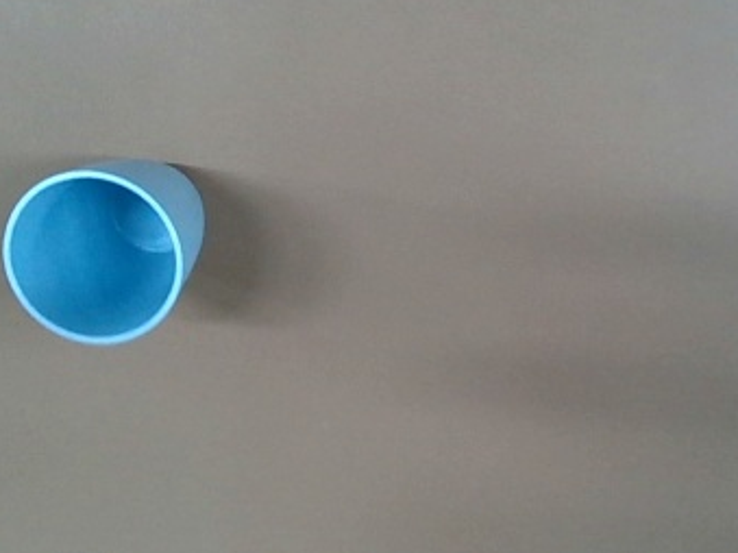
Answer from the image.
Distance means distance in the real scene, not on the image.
The Euclidean distance from point x=181, y=144 to point x=617, y=231 measures 25 cm.
Point x=142, y=94 appears at a camera distance of 46 cm.
The camera depth at point x=181, y=144 is 46 cm.
The estimated depth of point x=532, y=101 from the camera is 45 cm.
